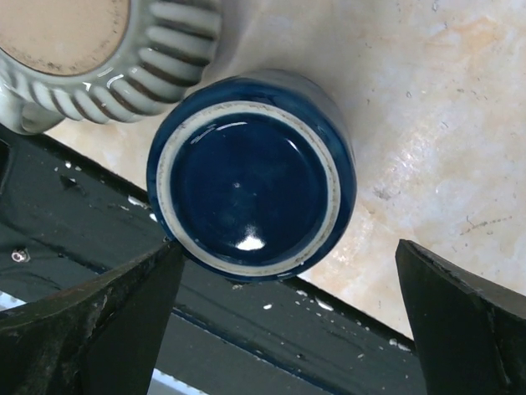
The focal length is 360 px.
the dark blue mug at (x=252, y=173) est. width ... 0.079 m
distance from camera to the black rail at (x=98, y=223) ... 0.235 m
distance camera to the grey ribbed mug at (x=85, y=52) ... 0.129 m
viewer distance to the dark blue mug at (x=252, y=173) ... 0.133 m
